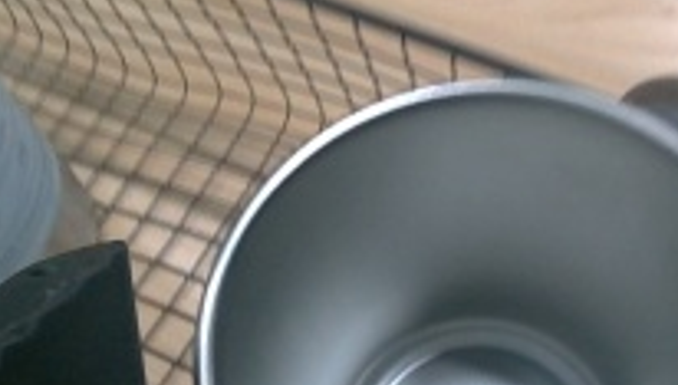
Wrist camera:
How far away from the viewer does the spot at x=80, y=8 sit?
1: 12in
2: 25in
1
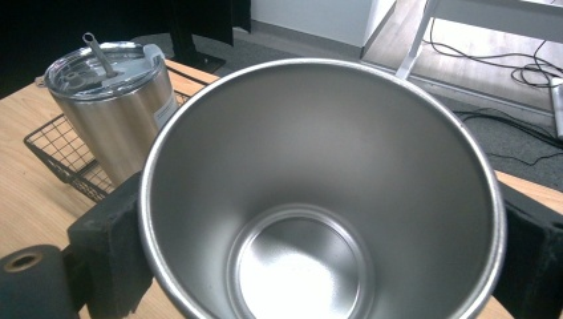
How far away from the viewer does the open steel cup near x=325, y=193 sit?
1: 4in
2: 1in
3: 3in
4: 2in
1
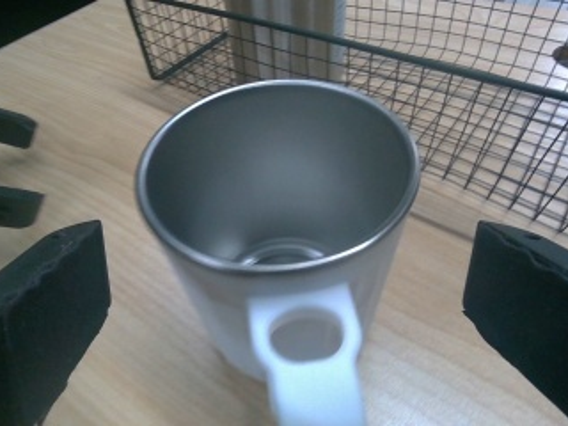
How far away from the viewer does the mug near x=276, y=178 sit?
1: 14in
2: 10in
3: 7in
3
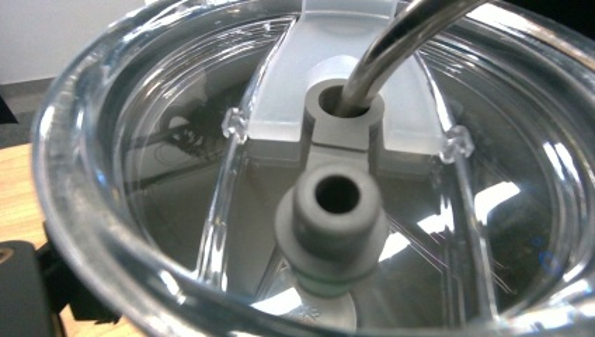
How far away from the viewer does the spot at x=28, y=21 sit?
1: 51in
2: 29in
1
